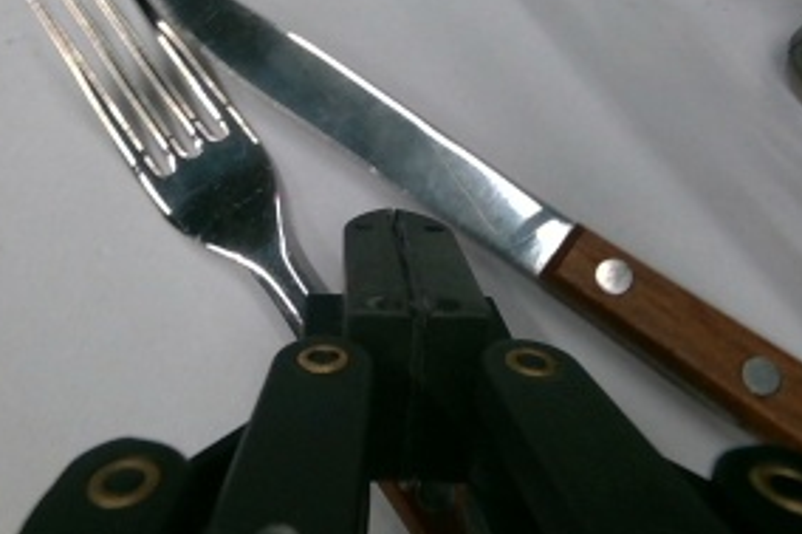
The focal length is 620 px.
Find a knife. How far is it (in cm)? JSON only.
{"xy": [786, 402], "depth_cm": 9.5}
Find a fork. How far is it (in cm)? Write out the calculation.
Location: (182, 137)
Opposite edges: (139, 182), (235, 113)
Size in the image = √((235 - 139)² + (182 - 113)²) = 118 px
Actual size ≈ 2.4 cm
Distance = focal length · actual size / size in the image = 620 · 2.4 / 118 = 12.6 cm
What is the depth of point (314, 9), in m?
0.134
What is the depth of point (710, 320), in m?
0.100
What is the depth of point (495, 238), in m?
0.112
